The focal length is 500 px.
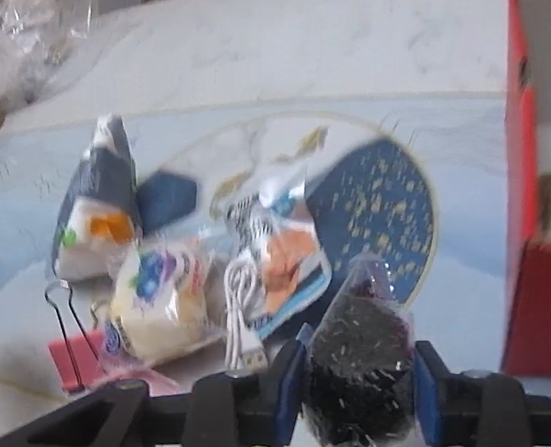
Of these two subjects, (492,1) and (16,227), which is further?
(492,1)

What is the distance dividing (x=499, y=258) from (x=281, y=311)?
0.130m

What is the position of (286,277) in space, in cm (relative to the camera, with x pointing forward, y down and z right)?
(29.4, 3.1, 0.6)

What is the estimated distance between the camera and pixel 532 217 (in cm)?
15.9

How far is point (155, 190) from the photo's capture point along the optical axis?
411 millimetres

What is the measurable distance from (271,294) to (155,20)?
0.543m

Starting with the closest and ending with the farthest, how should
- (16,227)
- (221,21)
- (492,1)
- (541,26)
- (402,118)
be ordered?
(541,26), (402,118), (16,227), (492,1), (221,21)

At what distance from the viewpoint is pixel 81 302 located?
349mm

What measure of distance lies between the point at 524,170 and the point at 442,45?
0.317 m

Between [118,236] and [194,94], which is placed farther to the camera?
[194,94]

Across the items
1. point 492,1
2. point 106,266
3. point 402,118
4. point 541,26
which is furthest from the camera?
point 492,1

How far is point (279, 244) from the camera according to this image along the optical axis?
1.010ft

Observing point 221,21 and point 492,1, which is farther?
point 221,21

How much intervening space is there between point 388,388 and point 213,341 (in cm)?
16.3

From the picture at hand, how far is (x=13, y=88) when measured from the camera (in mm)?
623

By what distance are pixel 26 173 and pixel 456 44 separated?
18.09 inches

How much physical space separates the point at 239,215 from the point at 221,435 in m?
0.263

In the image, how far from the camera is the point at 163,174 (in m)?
0.421

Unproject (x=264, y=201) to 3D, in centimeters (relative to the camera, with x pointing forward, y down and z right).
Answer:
(32.8, -1.4, -0.7)

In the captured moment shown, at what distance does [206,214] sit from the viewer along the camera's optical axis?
37.3 cm

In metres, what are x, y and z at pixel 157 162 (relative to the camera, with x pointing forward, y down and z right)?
(0.436, -0.053, -0.104)

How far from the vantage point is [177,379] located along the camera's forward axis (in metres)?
0.284

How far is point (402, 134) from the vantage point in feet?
1.222
